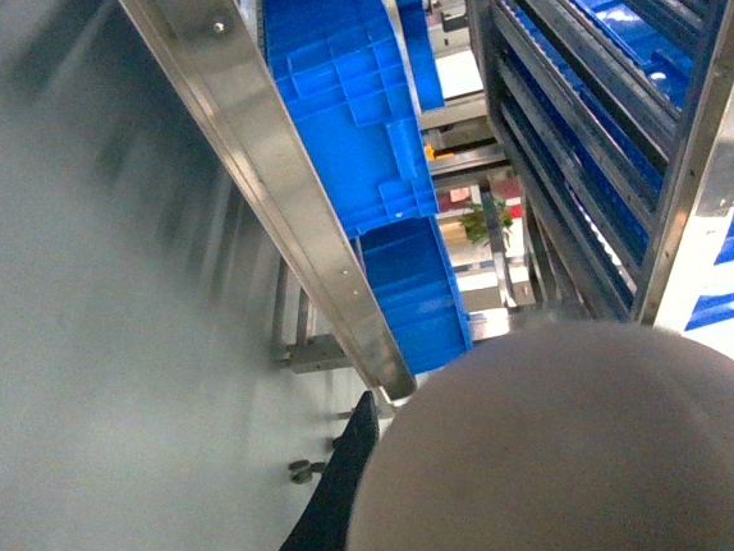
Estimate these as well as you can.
> Do you think pixel column 496, row 44 or pixel column 316, row 165 is closer to the camera?
pixel column 316, row 165
> Do you think pixel column 625, row 150 or pixel column 678, row 412 is closer to the camera?
pixel column 678, row 412
> Do you think pixel column 724, row 399 or pixel column 646, row 128 is closer to the camera?
pixel column 724, row 399
> What's the distance between pixel column 625, row 150 and pixel column 496, row 44 (inches)?
27.4 inches
> Distance of pixel column 661, row 500 from the lens (inches)?
2.7 inches
> Compute the norm of the vector from pixel column 661, row 500 to pixel column 646, row 128. Answer in inches.
34.1 inches
